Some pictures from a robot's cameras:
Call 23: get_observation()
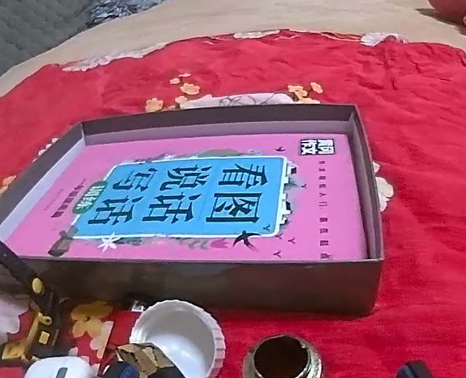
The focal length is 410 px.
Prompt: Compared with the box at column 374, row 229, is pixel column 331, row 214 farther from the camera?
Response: yes

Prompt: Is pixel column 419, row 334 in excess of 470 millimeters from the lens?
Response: no

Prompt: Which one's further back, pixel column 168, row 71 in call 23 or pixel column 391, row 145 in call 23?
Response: pixel column 168, row 71 in call 23

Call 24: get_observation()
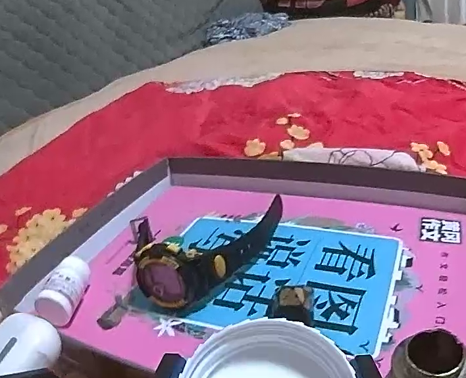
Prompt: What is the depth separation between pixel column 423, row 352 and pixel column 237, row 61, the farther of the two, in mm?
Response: 816

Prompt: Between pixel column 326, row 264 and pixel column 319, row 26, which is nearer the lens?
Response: pixel column 326, row 264

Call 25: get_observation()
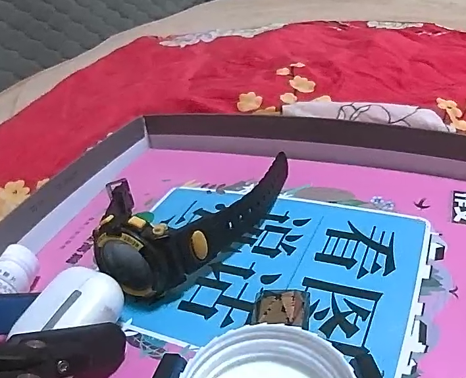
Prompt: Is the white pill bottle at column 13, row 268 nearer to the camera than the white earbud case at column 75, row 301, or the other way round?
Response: white earbud case

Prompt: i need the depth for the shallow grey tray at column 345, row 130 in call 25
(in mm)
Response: 261

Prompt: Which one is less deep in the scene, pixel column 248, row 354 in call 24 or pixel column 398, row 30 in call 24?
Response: pixel column 248, row 354 in call 24

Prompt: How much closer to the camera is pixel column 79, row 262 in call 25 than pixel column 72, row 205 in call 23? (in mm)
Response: 117

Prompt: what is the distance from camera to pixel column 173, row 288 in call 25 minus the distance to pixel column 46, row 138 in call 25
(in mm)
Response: -230

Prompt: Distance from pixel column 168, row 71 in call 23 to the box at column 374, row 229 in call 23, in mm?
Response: 460

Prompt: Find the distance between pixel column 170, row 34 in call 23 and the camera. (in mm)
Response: 904

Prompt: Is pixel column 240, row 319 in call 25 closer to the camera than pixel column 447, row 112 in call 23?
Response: yes

